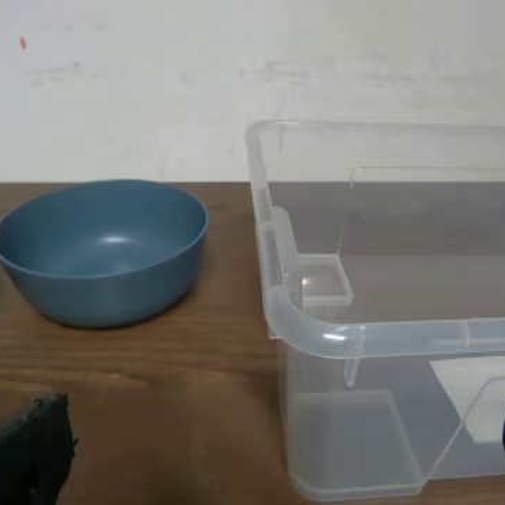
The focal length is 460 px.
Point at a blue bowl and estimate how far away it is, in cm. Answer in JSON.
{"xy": [97, 246], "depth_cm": 43.0}
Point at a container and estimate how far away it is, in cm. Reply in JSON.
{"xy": [493, 258], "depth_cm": 46.4}
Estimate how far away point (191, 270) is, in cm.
36.3
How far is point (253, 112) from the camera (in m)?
0.56
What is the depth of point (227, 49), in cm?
51.6
